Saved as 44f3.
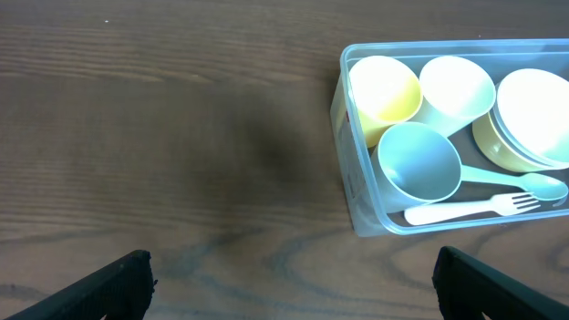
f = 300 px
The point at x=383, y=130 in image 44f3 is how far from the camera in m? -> 0.278m
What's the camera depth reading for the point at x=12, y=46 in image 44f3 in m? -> 0.364m
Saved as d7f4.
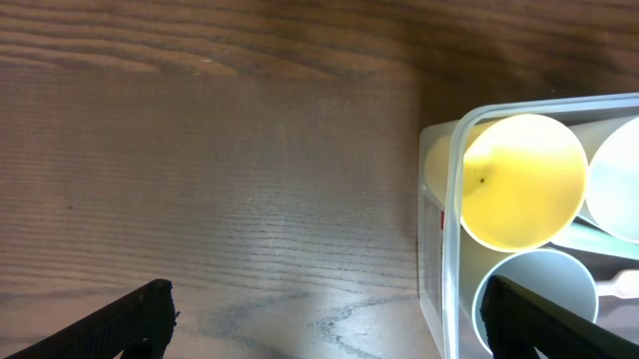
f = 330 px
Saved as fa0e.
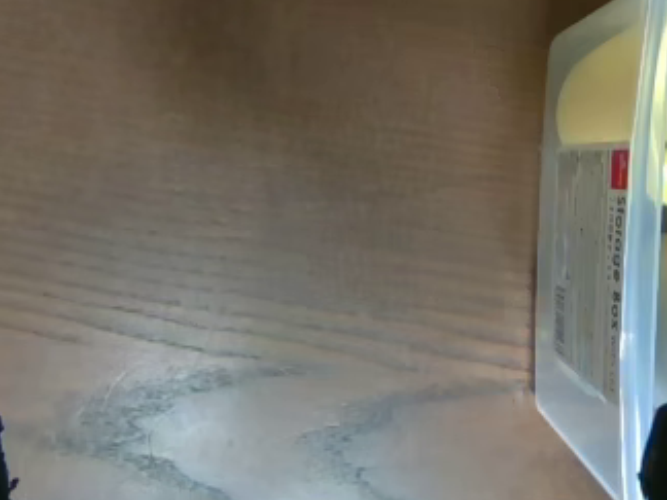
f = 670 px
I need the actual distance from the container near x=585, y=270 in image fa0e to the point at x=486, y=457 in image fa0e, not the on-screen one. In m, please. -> 0.106m
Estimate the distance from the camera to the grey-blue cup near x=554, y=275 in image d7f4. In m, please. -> 0.215m
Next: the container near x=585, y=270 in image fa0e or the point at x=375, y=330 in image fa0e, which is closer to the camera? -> The container near x=585, y=270 in image fa0e
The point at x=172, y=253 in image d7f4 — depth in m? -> 0.273m
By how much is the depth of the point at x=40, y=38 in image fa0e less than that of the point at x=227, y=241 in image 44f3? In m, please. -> 0.052m
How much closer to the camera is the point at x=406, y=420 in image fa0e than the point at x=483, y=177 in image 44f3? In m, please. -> 0.054m
